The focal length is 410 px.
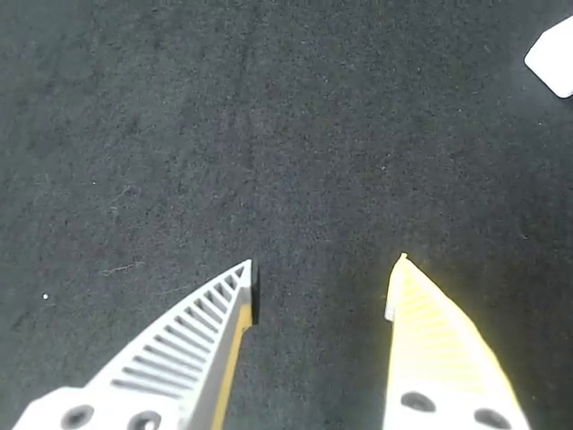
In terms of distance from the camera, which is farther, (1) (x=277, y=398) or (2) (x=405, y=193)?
(2) (x=405, y=193)

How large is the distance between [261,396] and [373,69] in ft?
0.55

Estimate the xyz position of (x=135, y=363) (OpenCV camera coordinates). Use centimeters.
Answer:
(-3.0, 3.2, 8.6)

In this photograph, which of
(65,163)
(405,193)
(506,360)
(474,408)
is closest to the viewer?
(474,408)

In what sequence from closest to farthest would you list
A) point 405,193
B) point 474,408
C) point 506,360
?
point 474,408
point 506,360
point 405,193

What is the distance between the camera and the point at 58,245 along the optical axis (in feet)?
0.65

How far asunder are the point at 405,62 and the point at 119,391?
0.659 feet

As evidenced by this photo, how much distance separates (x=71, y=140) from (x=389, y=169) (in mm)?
164

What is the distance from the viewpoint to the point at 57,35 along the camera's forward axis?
23.8 cm

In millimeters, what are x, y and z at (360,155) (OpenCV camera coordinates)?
(41, -27, 199)

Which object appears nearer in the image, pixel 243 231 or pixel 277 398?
pixel 277 398

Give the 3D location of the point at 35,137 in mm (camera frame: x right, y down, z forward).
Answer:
(-129, -39, 218)

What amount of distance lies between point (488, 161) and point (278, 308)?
12.0 cm

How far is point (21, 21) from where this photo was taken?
0.24 metres

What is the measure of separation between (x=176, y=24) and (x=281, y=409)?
20.7 cm

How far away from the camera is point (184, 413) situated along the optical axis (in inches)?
2.90

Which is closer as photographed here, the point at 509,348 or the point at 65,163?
the point at 509,348

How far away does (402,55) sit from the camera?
215 millimetres

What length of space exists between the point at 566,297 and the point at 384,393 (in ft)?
0.28

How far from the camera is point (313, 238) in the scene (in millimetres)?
189

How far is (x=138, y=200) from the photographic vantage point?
202 mm

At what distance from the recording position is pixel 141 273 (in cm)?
19.0

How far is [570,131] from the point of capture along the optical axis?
19.4 cm
